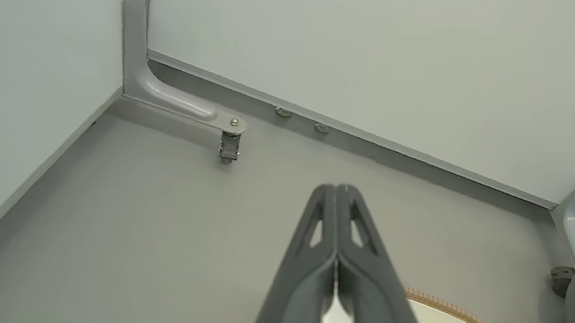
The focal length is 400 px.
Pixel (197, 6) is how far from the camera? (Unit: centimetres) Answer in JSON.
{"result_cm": 71.3}

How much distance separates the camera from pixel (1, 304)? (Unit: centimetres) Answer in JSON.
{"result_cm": 48.3}

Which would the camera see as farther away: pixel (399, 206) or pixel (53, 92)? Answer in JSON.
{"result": "pixel (399, 206)"}

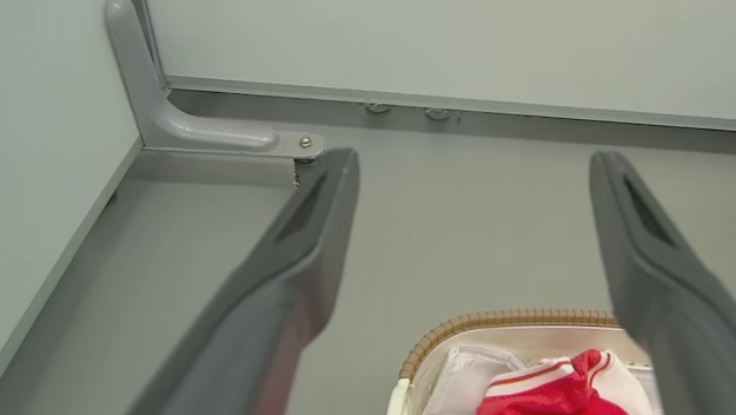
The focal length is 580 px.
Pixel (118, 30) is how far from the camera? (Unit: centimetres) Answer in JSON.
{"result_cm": 61.7}

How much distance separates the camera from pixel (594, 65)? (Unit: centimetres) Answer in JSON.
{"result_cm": 74.1}

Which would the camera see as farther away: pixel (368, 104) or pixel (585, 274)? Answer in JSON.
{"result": "pixel (368, 104)"}

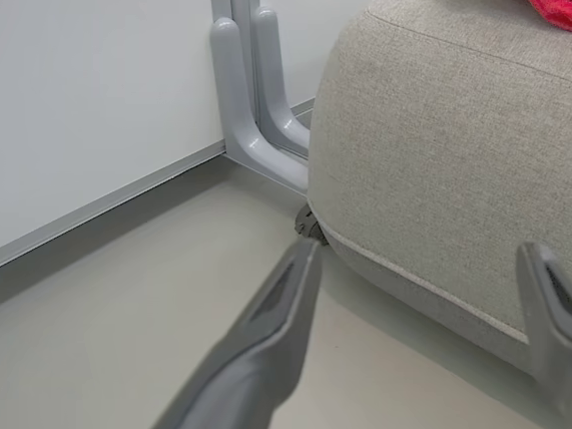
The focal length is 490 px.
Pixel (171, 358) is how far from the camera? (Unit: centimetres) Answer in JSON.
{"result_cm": 53.4}

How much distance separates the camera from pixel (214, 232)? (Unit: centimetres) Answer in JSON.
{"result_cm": 68.3}

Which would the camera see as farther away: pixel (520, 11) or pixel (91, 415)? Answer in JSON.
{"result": "pixel (91, 415)"}

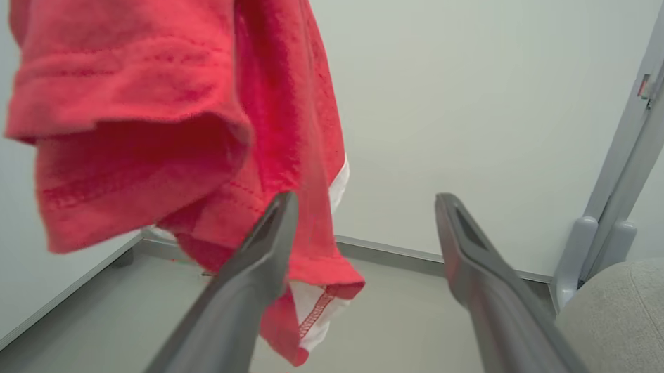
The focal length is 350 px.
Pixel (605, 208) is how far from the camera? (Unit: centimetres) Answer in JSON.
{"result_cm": 61.4}

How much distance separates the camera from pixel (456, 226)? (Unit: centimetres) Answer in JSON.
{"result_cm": 9.2}

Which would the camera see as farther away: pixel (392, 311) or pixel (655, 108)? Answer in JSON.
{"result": "pixel (392, 311)"}

